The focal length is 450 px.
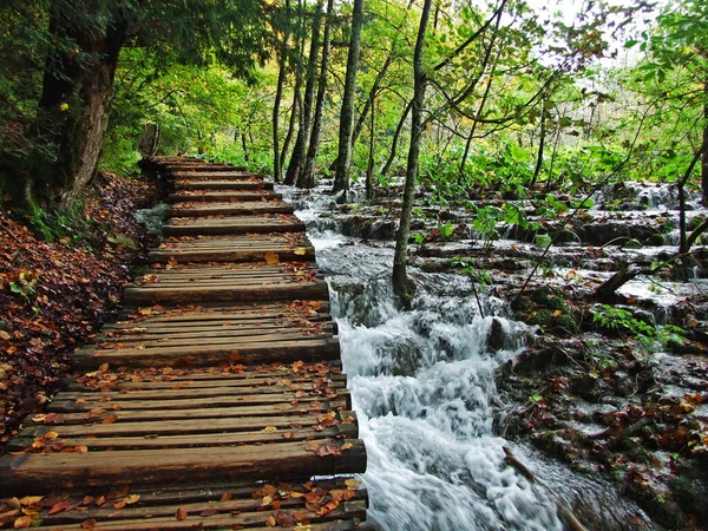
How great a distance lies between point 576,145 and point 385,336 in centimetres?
1850

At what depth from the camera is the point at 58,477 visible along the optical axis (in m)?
2.53

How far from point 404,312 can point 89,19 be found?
5128 mm

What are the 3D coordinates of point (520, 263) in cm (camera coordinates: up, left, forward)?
(3, -287, 778)

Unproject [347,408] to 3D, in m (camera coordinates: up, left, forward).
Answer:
(-1.03, 0.05, 3.26)

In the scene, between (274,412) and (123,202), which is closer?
(274,412)

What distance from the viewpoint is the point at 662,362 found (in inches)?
206

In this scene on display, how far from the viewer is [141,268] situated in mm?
7215

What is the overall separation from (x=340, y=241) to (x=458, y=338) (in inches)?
168

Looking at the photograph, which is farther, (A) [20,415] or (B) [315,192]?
(B) [315,192]

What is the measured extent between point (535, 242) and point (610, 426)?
5.09 meters

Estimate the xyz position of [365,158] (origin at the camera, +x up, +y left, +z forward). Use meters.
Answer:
(4.45, -0.47, 18.84)

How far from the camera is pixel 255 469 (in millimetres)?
2664

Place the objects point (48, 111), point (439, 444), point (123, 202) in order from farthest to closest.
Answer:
point (123, 202) > point (48, 111) > point (439, 444)

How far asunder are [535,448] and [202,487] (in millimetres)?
3304

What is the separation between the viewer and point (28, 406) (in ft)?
12.3

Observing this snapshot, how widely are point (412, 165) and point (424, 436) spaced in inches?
130

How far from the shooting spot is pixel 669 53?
15.8 feet

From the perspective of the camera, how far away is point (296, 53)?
26.1ft

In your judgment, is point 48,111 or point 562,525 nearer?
point 562,525

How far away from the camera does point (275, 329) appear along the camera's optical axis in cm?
432

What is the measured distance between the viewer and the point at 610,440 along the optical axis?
4.33 meters

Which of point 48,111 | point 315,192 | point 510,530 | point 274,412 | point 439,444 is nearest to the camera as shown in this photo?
point 274,412
